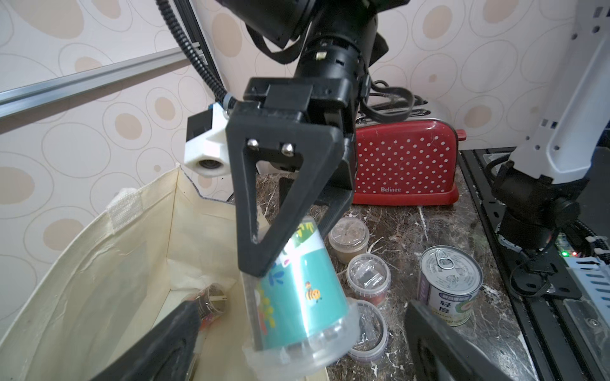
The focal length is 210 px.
Tell me how much more distant pixel (155, 84) is than pixel (66, 290). In inches, please. Digits only.

14

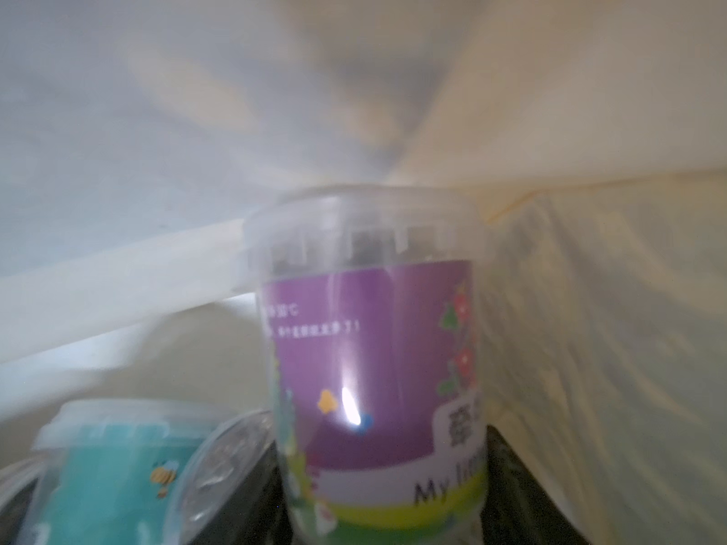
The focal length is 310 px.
Tell me how much more distant pixel (122, 404) is than pixel (301, 428). In inches, please. Digits only.

2

